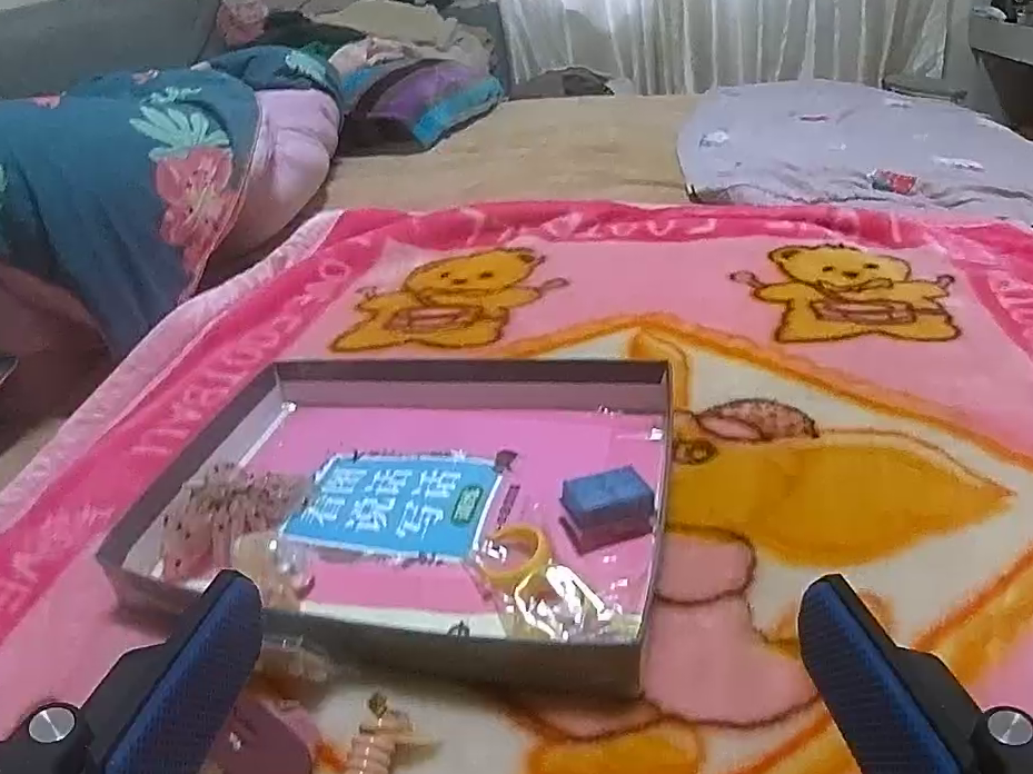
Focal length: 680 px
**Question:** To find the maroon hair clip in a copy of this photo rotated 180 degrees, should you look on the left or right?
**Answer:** Right.

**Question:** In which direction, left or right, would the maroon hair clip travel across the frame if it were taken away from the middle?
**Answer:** Left.

